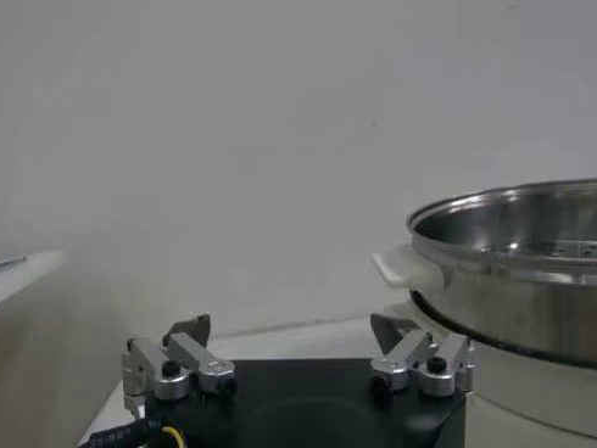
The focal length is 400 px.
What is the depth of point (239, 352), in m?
0.645
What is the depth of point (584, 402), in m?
0.257
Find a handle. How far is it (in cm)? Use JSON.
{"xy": [408, 270], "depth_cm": 34.0}
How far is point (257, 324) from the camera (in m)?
0.702
